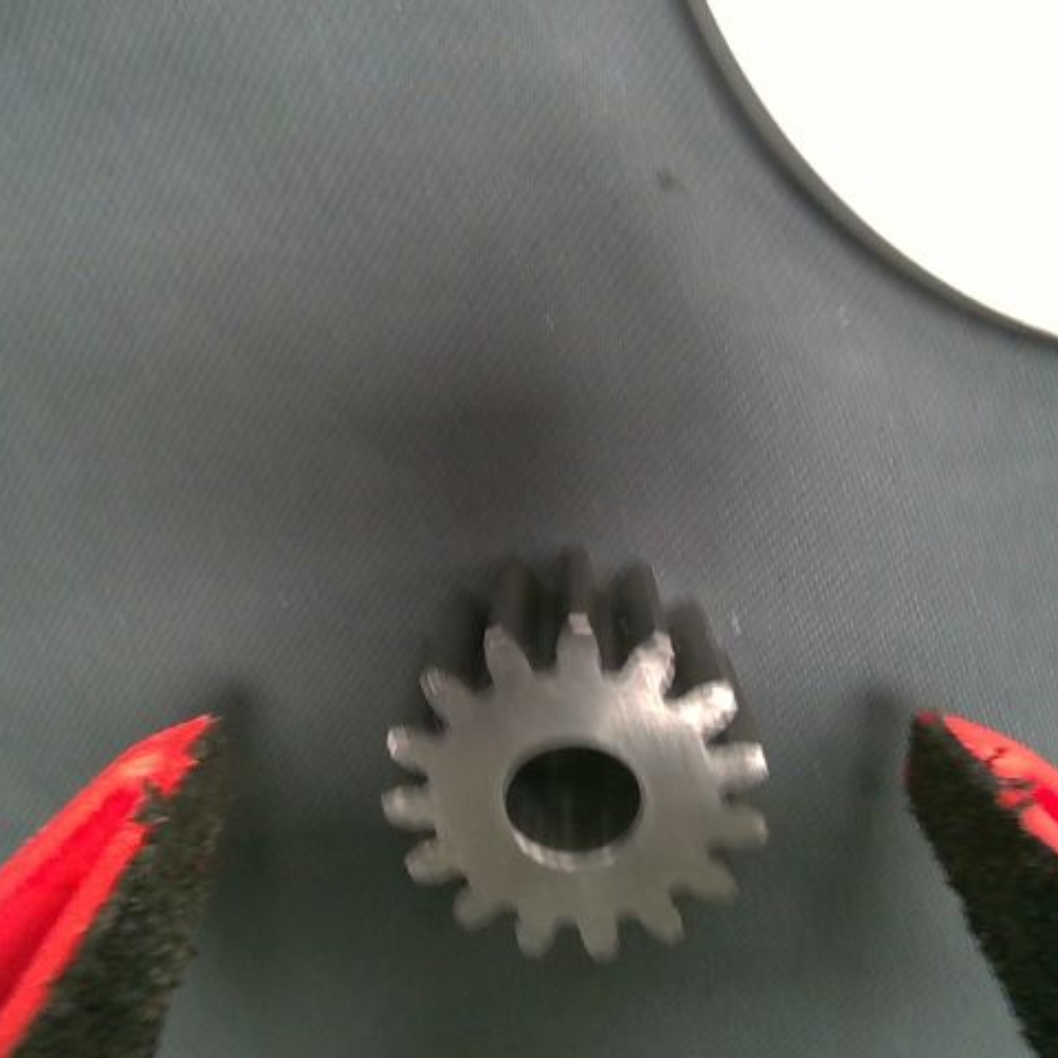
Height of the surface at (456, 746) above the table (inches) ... 1
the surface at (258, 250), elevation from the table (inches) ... 0
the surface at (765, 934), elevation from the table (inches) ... 0
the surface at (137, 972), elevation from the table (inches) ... 2
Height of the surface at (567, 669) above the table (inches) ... 1
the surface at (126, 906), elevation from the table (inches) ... 2
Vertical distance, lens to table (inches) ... 4
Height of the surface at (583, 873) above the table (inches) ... 1
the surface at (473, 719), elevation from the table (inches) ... 1
